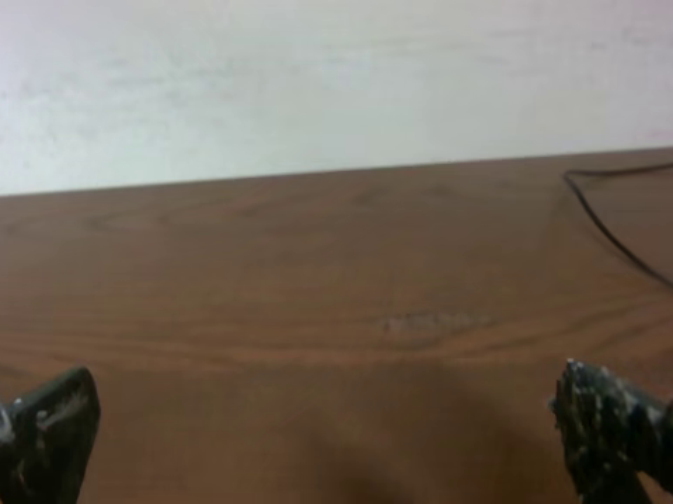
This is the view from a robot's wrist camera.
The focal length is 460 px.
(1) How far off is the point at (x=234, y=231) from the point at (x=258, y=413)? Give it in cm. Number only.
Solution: 24.9
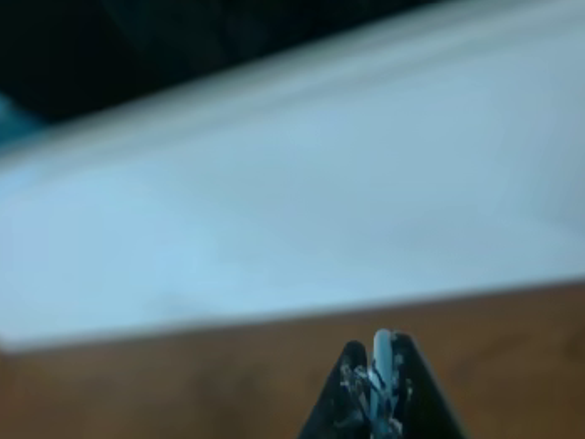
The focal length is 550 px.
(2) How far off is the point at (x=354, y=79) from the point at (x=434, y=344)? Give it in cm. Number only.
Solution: 37.0
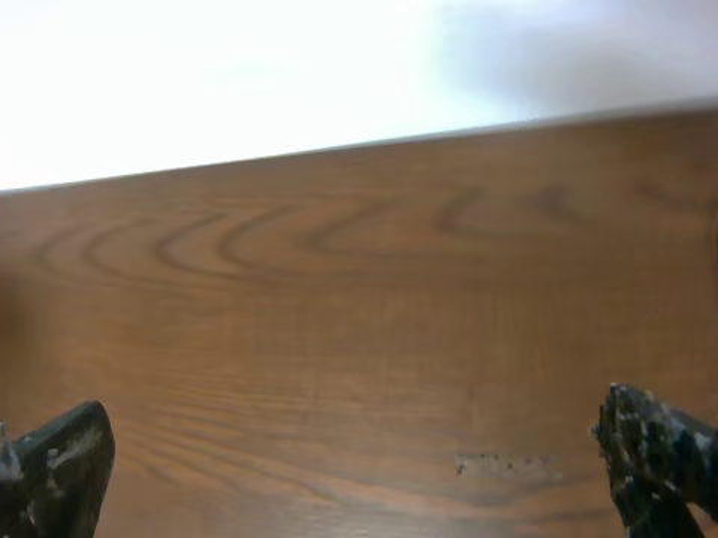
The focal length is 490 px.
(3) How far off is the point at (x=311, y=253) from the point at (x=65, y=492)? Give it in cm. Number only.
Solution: 42.3
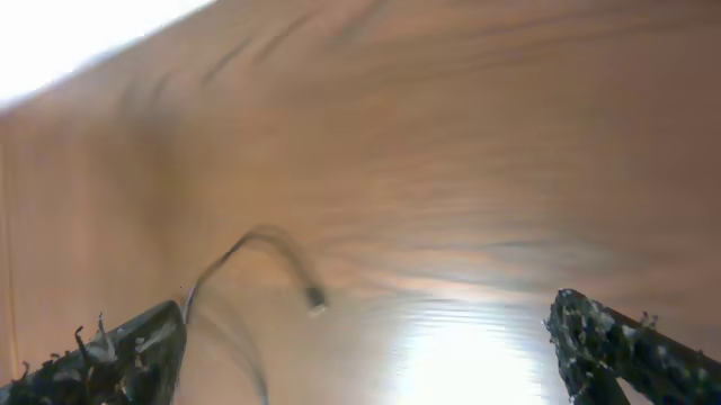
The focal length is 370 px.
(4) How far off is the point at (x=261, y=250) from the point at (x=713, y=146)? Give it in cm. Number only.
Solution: 39.9
